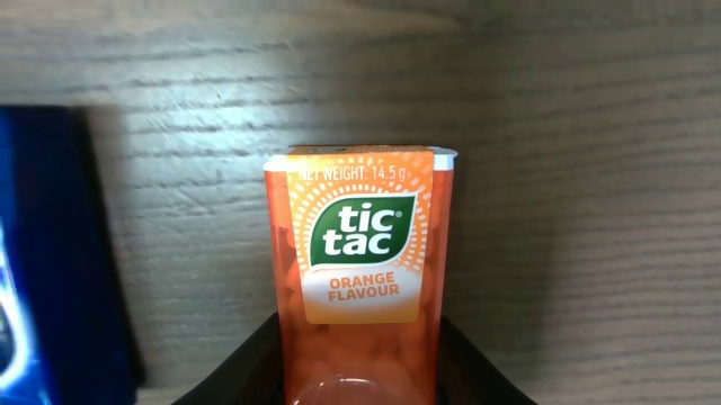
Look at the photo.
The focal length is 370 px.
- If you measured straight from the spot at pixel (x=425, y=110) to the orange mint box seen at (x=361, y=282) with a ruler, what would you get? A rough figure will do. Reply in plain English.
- About 0.04 m.
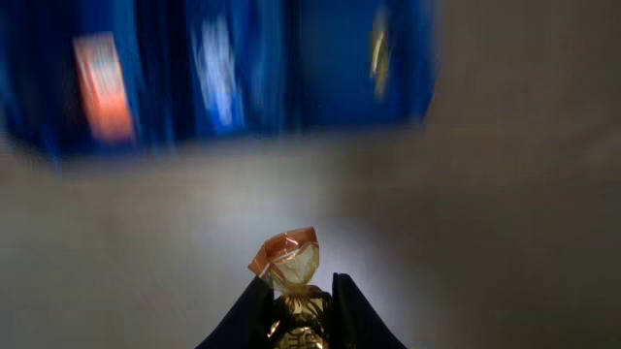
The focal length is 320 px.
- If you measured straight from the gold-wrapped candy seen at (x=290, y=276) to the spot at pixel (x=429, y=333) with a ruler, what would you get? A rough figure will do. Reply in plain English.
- About 0.23 m.
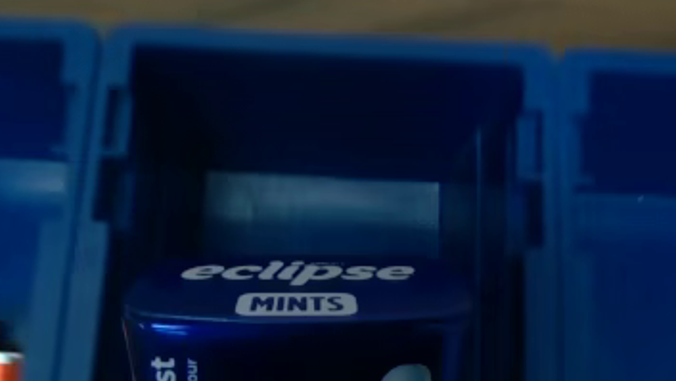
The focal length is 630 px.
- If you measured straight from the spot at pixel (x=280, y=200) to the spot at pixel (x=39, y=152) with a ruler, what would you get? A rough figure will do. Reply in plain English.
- About 0.08 m.
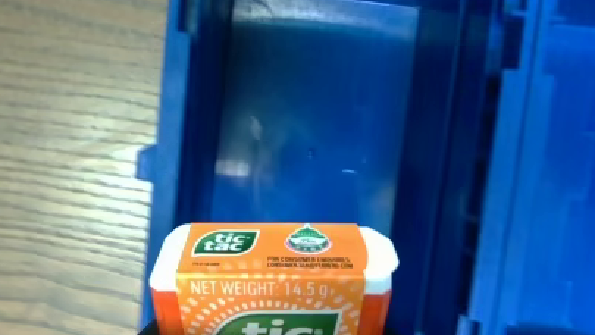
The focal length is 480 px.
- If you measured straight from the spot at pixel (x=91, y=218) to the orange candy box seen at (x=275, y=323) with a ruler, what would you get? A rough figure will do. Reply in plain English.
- About 0.16 m.
